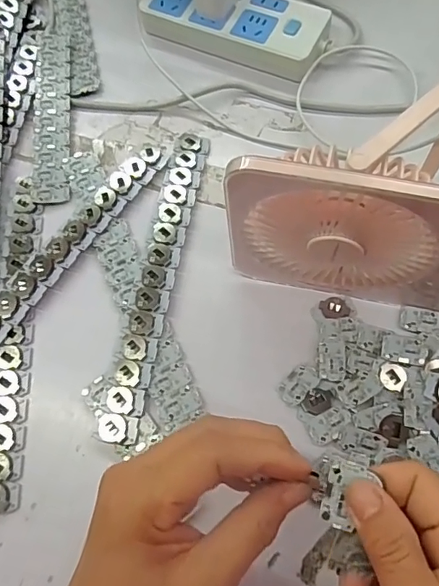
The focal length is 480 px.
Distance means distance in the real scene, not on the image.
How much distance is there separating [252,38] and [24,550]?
0.426 metres

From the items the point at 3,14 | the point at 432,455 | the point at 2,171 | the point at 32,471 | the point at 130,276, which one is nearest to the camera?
the point at 432,455

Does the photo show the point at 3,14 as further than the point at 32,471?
Yes

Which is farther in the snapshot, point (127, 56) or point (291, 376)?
point (127, 56)

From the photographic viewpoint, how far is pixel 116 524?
20.9cm

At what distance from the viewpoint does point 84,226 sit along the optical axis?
1.241 ft

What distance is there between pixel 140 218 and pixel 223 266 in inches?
3.04

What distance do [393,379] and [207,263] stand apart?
0.517 ft

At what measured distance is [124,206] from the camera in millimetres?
388

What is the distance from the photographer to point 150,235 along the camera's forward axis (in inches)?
14.96

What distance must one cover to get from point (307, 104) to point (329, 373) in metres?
0.238

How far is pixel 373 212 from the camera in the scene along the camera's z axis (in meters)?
0.288

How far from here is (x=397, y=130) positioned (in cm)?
24.1

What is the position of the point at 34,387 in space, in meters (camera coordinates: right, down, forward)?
(-0.129, 0.066, 0.347)

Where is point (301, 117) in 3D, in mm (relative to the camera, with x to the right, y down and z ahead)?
(71, -150, 408)

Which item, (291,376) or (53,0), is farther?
(53,0)

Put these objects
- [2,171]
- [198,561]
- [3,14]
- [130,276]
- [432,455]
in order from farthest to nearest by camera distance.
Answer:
1. [3,14]
2. [2,171]
3. [130,276]
4. [432,455]
5. [198,561]

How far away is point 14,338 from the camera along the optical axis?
35.5cm

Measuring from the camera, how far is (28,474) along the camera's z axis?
0.326 meters

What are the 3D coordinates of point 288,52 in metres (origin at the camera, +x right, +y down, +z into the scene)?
(0.060, -0.208, 0.412)

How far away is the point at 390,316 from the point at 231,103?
230mm

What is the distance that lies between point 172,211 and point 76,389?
0.150 meters

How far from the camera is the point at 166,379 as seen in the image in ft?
1.102
